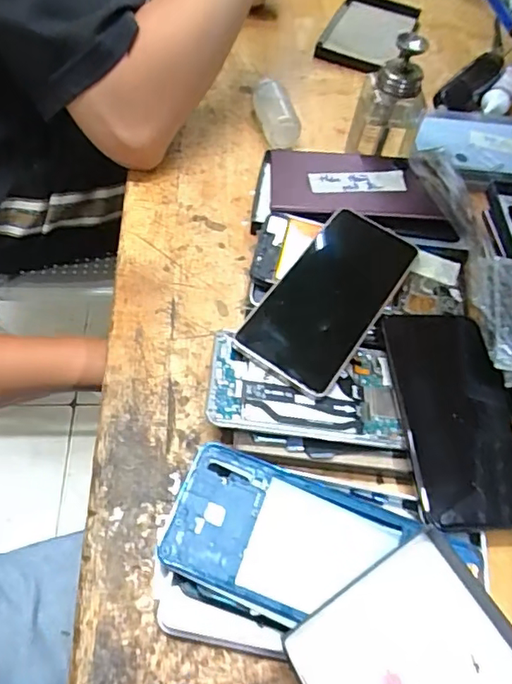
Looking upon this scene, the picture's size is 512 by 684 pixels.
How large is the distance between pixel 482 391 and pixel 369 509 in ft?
0.462

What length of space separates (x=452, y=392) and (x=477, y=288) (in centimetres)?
8.0

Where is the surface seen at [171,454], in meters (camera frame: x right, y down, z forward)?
(-0.056, 0.073, 0.357)

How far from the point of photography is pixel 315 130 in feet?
1.819

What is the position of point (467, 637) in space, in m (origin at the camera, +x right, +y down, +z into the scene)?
(0.110, 0.155, 0.288)

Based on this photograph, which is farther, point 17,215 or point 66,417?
point 66,417

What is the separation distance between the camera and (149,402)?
376 mm

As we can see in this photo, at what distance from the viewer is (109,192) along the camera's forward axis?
0.658 m

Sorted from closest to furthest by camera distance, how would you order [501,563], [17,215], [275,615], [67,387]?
1. [275,615]
2. [501,563]
3. [67,387]
4. [17,215]

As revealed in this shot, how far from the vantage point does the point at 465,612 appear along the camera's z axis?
29.3 cm

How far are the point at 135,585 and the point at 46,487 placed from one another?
836 mm

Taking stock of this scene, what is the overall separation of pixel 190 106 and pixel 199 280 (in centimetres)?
16.4

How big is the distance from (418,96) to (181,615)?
1.420 ft

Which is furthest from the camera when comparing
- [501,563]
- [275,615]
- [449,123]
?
[449,123]

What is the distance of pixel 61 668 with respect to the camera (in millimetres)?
442

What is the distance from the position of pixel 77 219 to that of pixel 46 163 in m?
0.077

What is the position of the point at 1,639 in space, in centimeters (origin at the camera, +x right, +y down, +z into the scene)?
(-20.1, 23.4, 43.2)

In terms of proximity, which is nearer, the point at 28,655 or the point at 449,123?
the point at 28,655

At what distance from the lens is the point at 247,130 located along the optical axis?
21.85 inches

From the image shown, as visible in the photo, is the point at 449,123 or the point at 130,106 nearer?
the point at 130,106

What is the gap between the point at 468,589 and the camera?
0.973 feet

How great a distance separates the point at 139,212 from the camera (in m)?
0.476

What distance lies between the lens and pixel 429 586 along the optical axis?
0.299m
